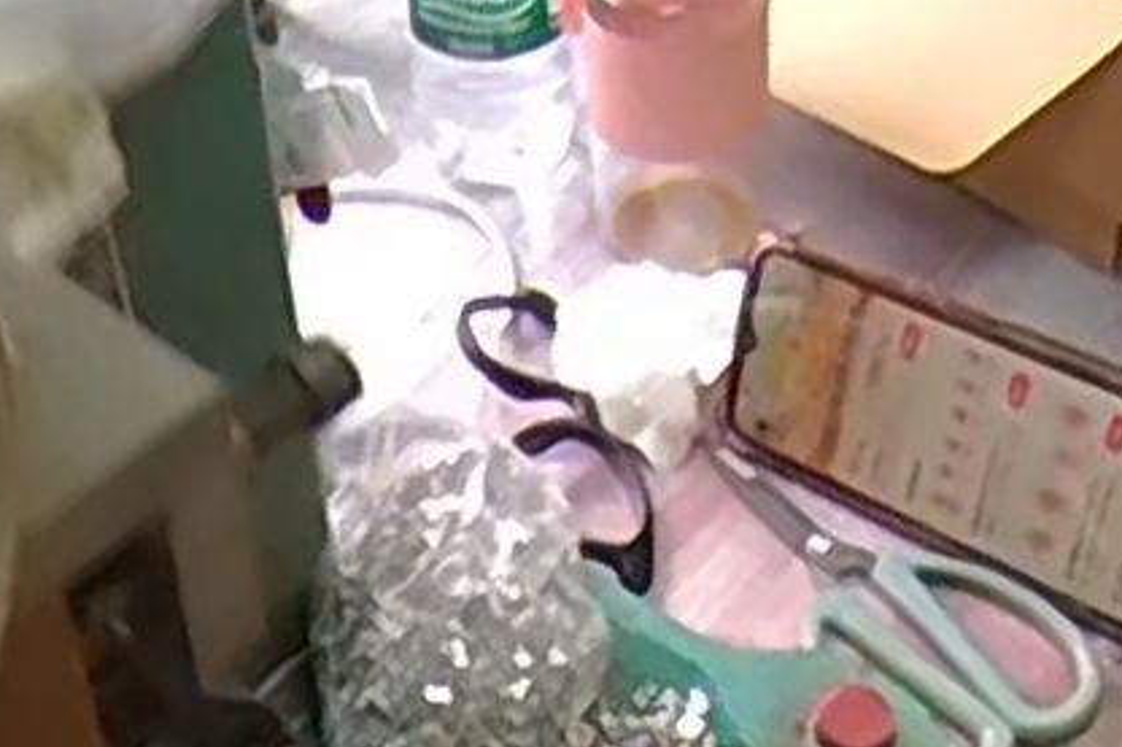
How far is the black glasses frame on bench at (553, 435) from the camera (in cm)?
66.1
